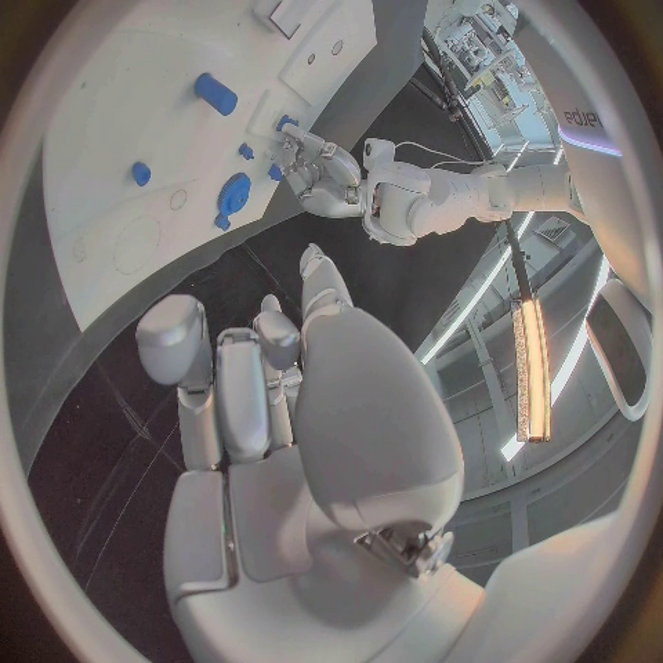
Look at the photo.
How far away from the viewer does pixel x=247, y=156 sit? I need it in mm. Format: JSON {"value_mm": 190}
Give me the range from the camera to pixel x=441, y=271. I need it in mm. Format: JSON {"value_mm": 1116}
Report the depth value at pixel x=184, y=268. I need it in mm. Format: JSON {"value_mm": 250}
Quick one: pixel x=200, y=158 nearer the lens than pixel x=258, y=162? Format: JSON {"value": true}
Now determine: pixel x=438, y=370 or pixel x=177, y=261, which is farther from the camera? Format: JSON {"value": "pixel x=438, y=370"}
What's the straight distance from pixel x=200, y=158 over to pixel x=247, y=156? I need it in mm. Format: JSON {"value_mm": 69}
